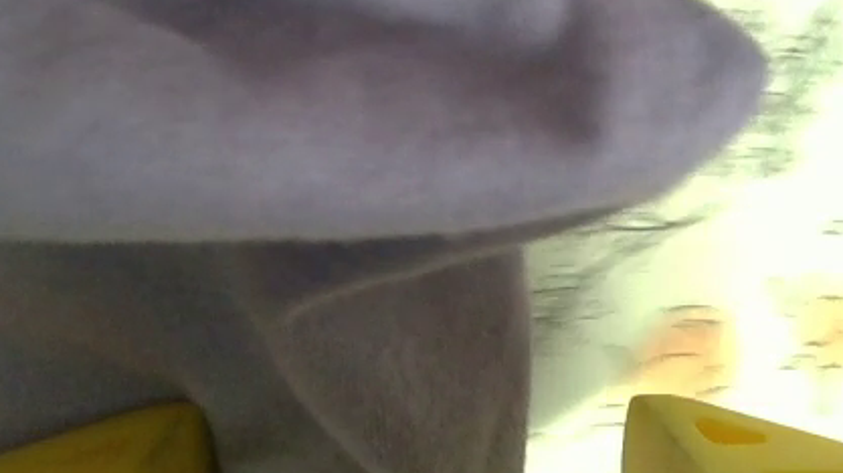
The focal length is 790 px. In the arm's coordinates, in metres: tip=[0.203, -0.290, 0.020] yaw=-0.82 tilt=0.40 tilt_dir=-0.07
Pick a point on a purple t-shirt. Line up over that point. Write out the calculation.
Purple t-shirt: at (255, 63)
Spot straight below the gripper: (418, 432)
Offset right in the image ≈ -0.017 m
Offset up in the image ≈ 0.045 m
Image right, in the arm's axes = (cos(yaw), sin(yaw)) = (cos(-0.82), sin(-0.82)) = (0.682, -0.731)
Image up, in the arm's axes = (-sin(yaw), cos(yaw)) = (0.731, 0.682)
Move = offset right · image right + offset up · image up = -0.017 · (0.682, -0.731) + 0.045 · (0.731, 0.682) = (0.021, 0.043) m
New position = tip + move = (0.203, -0.290) + (0.021, 0.043) = (0.224, -0.247) m
Distance to move = √(0.021² + 0.043²) = 0.048 m
Lined up before the move (within 0.02 m)? 0.048 ≥ 0.02, so no
